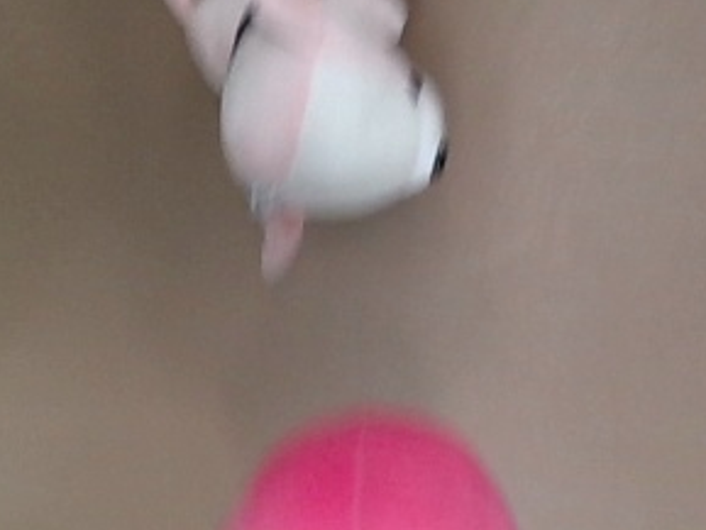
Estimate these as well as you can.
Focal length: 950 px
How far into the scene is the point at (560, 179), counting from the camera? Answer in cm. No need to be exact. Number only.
64
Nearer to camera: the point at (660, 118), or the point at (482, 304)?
point at (660, 118)
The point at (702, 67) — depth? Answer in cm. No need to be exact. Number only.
57
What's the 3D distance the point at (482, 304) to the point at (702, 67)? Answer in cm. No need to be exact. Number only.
23
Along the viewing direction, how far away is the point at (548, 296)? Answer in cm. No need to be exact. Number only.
70
